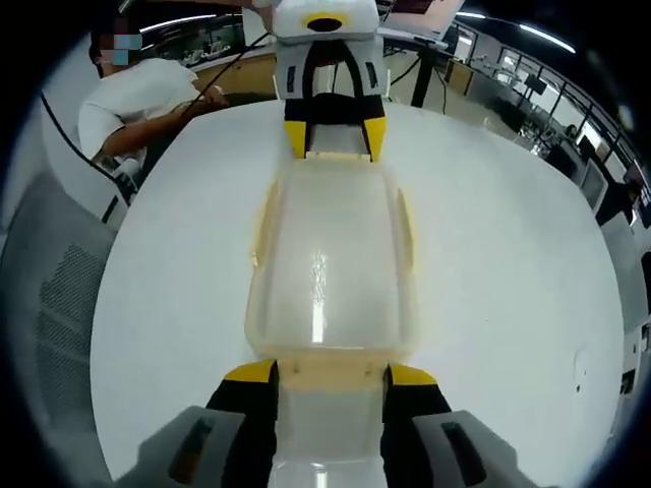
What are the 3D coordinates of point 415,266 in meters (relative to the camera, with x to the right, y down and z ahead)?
(0.067, 0.005, 0.153)

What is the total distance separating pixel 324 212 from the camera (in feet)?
0.562

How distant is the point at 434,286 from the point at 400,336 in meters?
0.049

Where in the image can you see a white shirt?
[133,103]

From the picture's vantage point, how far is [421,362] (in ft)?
0.400

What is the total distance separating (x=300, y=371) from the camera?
108 millimetres

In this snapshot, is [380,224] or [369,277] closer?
[369,277]

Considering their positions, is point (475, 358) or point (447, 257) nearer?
point (475, 358)

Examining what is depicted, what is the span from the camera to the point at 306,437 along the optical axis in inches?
3.92

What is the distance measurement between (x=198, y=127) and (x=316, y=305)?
35.6 cm

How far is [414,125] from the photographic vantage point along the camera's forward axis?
259 millimetres

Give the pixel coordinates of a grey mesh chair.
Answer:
[56, 306]

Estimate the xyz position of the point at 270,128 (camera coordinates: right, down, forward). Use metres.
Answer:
(-0.077, -0.177, 0.242)

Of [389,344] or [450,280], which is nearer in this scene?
[389,344]

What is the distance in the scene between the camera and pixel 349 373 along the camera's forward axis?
107mm

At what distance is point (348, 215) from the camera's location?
0.170 m

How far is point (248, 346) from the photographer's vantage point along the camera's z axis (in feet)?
0.414

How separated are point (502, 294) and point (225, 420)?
213 millimetres

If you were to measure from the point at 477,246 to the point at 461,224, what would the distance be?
0.027 m
